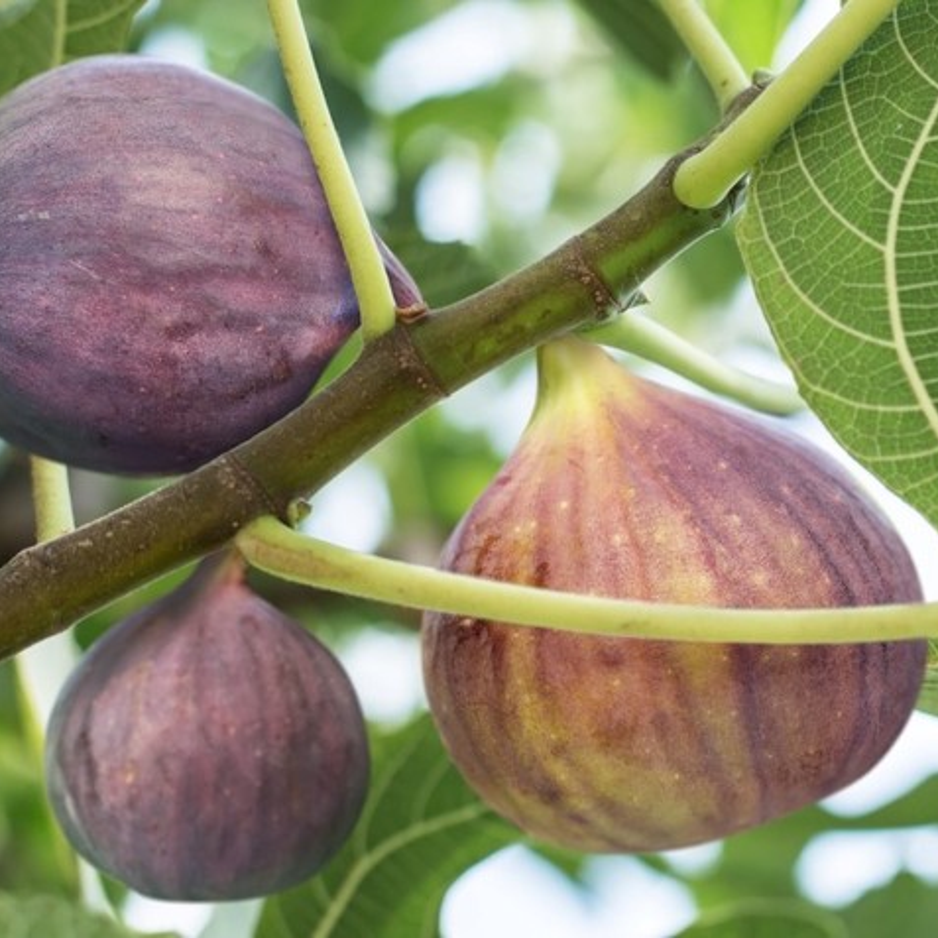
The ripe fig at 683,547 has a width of 5.3 centimetres.
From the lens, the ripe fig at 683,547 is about 30.8 centimetres away.
